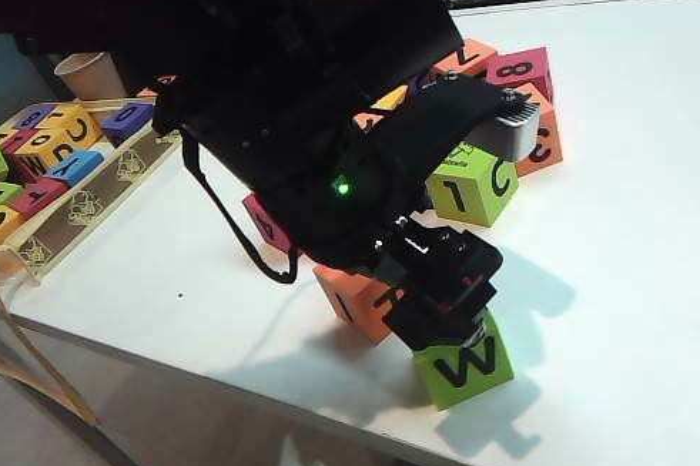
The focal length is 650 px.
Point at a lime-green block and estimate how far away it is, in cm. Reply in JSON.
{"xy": [454, 372], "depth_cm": 38.1}
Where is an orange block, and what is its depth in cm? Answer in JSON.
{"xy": [359, 298], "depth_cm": 42.9}
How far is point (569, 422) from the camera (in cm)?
36.3
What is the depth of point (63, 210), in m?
0.68
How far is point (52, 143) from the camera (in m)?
0.82
